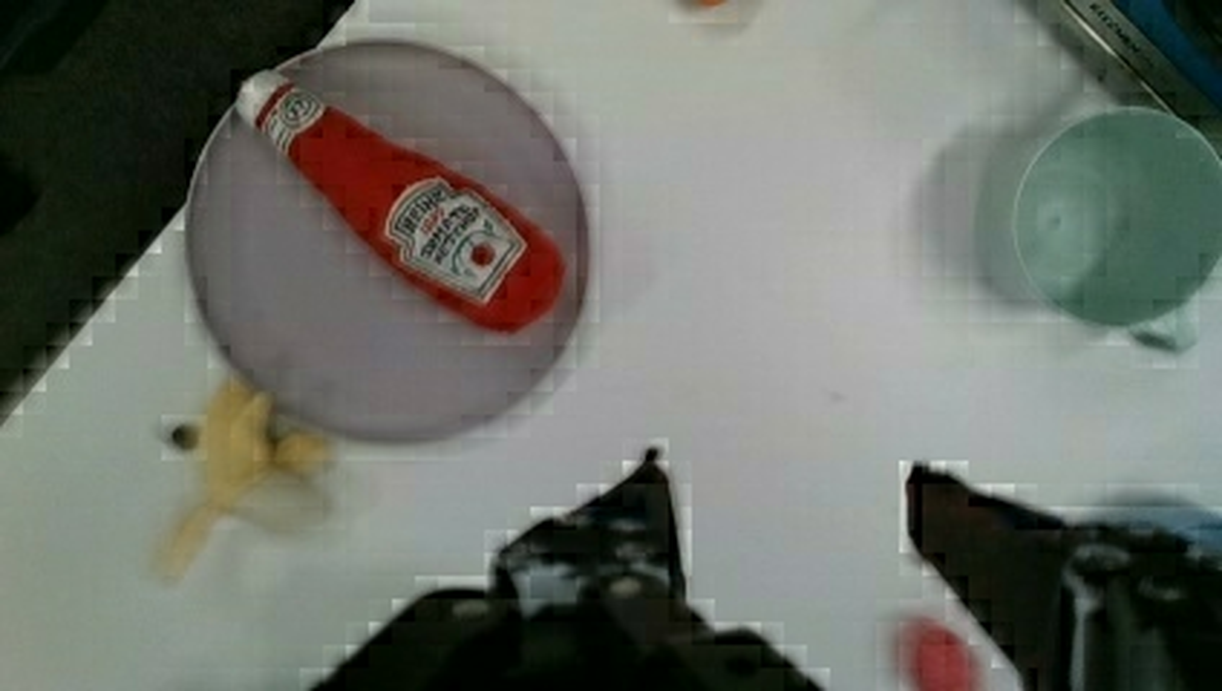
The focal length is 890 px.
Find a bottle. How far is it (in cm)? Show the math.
Pixel: (410, 228)
Endpoints: (237, 105), (553, 301)
Span in pixels = √((553 - 237)² + (301 - 105)²) = 372 px
True span ≈ 22.0 cm
Distance from the camera = focal length · true span / span in pixels = 890 · 22.0 / 372 = 52.6 cm
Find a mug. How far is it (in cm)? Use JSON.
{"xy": [1119, 217], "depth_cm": 52.5}
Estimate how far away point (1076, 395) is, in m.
0.56
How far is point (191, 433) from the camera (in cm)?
54.5
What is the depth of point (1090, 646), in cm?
11.9
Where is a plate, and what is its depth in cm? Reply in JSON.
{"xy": [332, 358], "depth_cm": 52.9}
